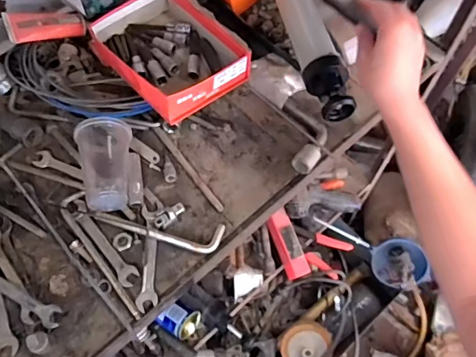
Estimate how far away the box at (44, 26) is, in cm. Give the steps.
Edge pixels: (5, 28), (85, 25)
Physical size ~ 13.1 cm
Size in the image = sqrt((85 - 5)**2 + (28 - 25)**2) = 80 px
Focal length ~ 450 px
Depth = focal length * physical size / size in the image = 450 * 13.1 / 80 = 73.7 cm
